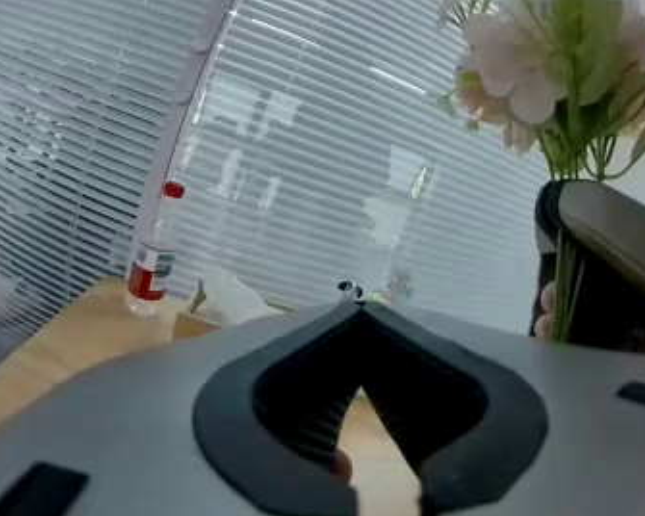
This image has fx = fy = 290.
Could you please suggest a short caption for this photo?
Gripper view beside a window
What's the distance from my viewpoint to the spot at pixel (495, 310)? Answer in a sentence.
The camera is separated from the spot at pixel (495, 310) by 70.4 cm.
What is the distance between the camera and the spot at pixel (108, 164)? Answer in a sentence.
The range from the camera to the spot at pixel (108, 164) is 46.6 cm.
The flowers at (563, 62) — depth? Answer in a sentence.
Seen from the camera, the flowers at (563, 62) lies at a depth of 7.9 cm.
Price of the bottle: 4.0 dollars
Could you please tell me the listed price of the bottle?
4.0 dollars
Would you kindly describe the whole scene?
A grey and black gripper fills the lower part of the view, above a light wooden surface. A clear bottle with a red cap stands on the left near what looks like a box with white tissue, and pale pink flowers are on the right. White slatted blinds cover the background.
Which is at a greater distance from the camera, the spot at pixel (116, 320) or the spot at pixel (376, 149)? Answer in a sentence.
Of the pair the spot at pixel (116, 320) and the spot at pixel (376, 149), the one farther out is the spot at pixel (376, 149).
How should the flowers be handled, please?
Hold them gently by the stems so the petals are not crushed.
